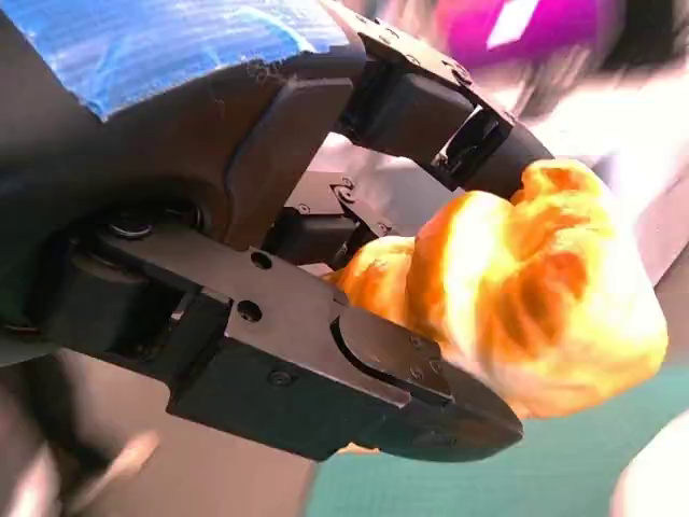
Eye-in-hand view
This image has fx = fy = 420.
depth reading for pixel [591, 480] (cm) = 31.7
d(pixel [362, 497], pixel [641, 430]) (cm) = 23.8
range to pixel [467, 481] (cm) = 34.5
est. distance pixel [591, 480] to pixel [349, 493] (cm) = 19.1
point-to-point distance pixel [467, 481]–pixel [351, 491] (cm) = 9.9
